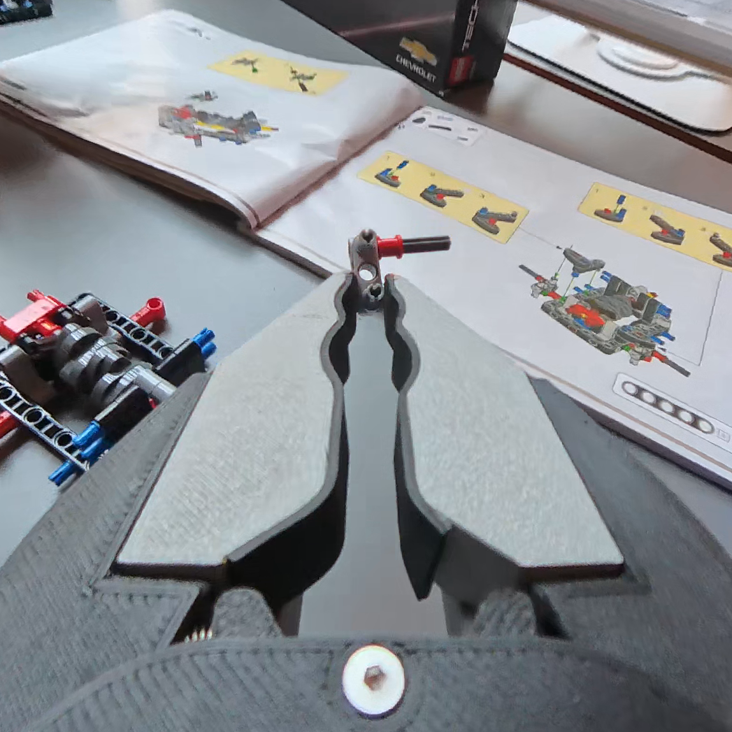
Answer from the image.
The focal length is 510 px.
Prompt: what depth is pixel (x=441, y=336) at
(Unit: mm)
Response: 107 mm.

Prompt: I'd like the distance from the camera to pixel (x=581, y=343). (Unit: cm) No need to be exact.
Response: 24 cm.

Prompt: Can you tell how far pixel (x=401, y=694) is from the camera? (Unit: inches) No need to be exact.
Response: 2 in.

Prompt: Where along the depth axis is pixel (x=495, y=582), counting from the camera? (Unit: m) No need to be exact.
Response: 0.07 m.

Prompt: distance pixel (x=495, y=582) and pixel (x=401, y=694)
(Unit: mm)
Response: 20 mm.

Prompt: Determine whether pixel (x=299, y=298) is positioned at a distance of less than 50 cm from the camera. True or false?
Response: True.

